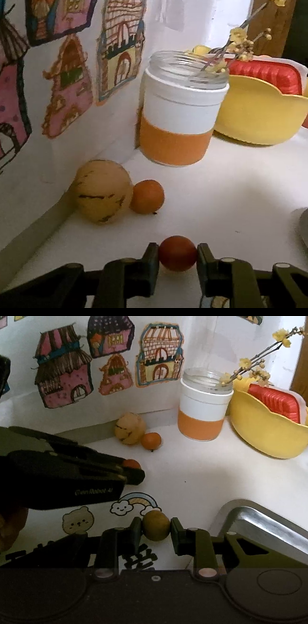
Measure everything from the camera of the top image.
Measured across, the white-and-orange jar seen at x=180, y=112 comes to 7.5 cm.
Of the small red-brown fruit seen at x=177, y=258 and the white-and-orange jar seen at x=180, y=112, the camera is closer to the small red-brown fruit.
Of the pale yellow streaked melon-like fruit seen at x=103, y=191 and the yellow bowl seen at x=262, y=116, the one farther from the camera is the yellow bowl.
